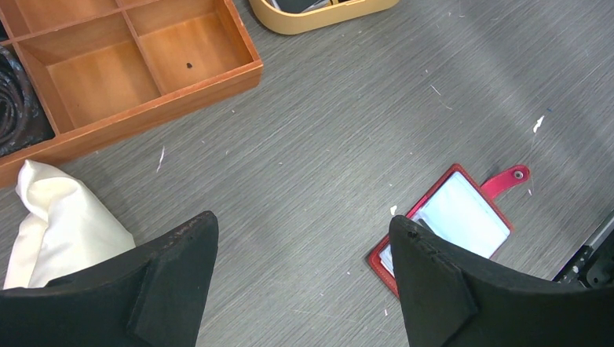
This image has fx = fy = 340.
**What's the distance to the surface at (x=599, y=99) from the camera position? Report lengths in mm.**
457 mm.

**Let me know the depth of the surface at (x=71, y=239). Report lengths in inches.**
Maybe 9.6 in.

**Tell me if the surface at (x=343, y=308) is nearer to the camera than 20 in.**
yep

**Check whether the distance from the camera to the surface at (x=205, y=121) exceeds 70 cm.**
nope

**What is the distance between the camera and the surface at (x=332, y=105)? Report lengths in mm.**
366 mm, roughly.

